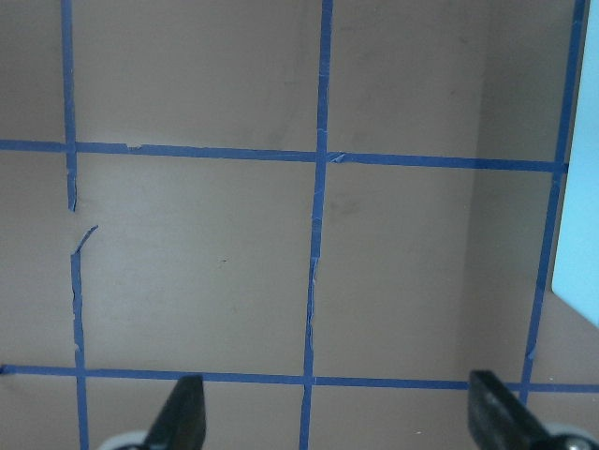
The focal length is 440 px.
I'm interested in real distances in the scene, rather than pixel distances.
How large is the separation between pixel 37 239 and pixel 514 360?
1.711 feet

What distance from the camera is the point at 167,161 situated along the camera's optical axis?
0.431 meters

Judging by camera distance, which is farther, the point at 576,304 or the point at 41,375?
the point at 41,375

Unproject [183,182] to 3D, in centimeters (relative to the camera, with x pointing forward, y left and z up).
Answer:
(43.5, 11.7, 4.3)

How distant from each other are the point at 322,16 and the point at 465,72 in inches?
5.76

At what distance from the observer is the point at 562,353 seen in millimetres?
475

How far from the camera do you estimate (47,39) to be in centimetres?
40.8

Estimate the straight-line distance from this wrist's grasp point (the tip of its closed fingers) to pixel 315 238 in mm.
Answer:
290

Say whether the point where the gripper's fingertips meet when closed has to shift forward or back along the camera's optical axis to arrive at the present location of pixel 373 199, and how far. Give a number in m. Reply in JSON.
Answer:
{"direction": "forward", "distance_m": 0.280}

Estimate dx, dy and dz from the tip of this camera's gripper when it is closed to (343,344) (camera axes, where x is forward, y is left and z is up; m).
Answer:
(0.310, -0.033, -0.071)

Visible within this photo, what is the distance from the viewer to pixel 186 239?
1.465 ft

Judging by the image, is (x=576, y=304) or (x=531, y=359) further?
(x=531, y=359)

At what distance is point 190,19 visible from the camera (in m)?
0.405

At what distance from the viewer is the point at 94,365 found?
0.473 metres

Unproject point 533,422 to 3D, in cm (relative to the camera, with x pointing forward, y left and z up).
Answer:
(11.2, -6.0, -5.1)

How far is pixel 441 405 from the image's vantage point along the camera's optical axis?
485mm

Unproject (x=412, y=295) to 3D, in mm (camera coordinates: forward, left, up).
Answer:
(460, -117, -75)

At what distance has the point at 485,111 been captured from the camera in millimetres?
424

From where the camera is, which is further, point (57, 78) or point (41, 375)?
point (41, 375)

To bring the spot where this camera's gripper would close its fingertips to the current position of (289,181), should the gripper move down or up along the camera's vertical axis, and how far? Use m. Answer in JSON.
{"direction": "up", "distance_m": 0.101}

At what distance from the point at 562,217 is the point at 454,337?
16.6cm

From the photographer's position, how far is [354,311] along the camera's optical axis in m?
0.463

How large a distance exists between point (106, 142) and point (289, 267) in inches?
8.66

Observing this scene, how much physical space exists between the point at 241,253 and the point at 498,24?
1.088ft

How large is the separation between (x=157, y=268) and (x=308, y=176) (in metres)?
0.183
